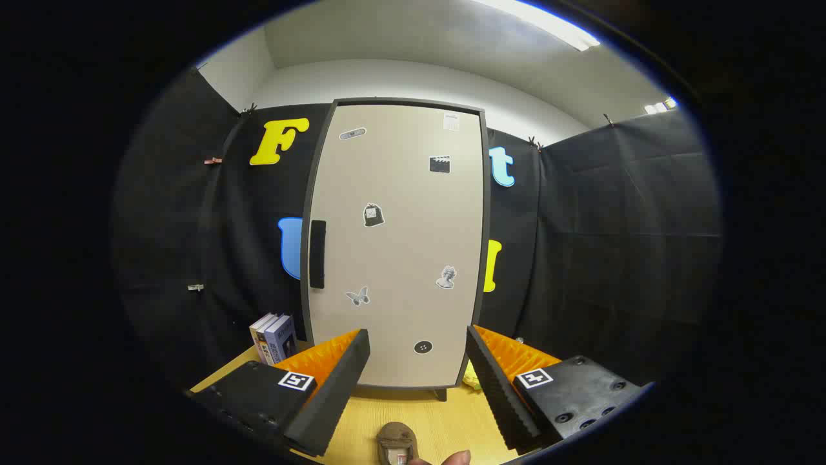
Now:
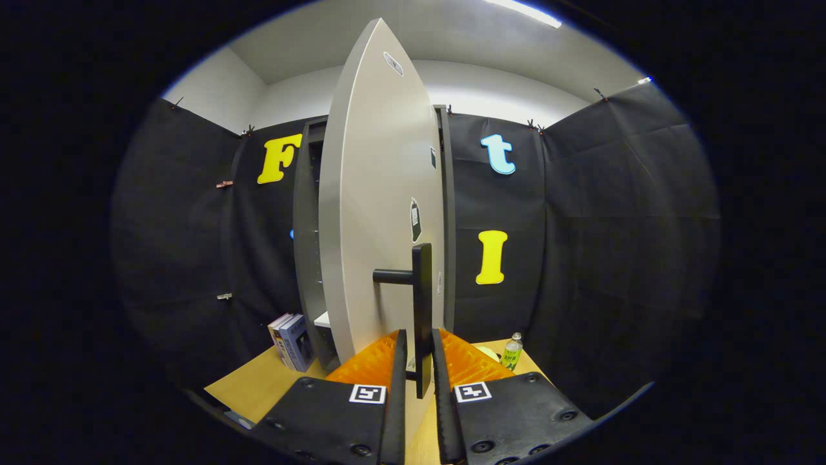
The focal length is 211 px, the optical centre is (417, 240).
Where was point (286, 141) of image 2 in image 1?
[289, 124]
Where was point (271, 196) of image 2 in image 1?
[261, 179]
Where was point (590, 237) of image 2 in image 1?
[579, 251]
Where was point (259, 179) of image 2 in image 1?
[252, 160]
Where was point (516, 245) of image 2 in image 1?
[509, 255]
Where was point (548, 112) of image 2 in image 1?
[547, 131]
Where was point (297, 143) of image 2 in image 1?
[300, 127]
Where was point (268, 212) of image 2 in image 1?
[255, 196]
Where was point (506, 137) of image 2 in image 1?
[509, 150]
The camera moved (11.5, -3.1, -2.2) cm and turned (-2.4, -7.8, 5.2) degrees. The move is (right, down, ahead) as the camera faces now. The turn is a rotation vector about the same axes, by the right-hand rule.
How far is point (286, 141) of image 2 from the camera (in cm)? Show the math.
Same point in image 1: (289, 124)
Lens distortion: too large to triangulate
Depth ≈ 87.5 cm
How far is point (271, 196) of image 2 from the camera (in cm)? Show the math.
Same point in image 1: (261, 179)
Lens distortion: too large to triangulate
Depth ≈ 88.4 cm
